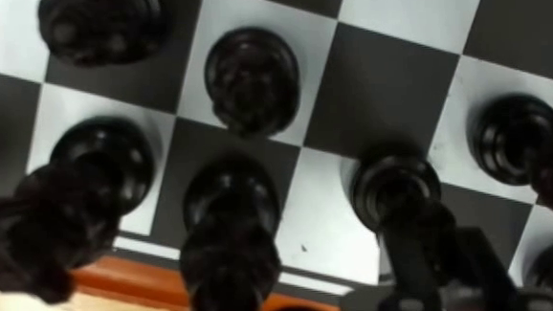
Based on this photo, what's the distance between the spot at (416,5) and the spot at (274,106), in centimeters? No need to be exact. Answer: approximately 7 centimeters
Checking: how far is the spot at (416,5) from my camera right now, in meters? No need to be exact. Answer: approximately 0.21 meters
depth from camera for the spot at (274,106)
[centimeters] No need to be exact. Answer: approximately 16 centimeters
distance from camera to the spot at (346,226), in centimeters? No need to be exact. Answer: approximately 22 centimeters
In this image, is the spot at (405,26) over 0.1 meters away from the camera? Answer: yes
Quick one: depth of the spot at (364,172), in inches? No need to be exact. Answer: approximately 8 inches
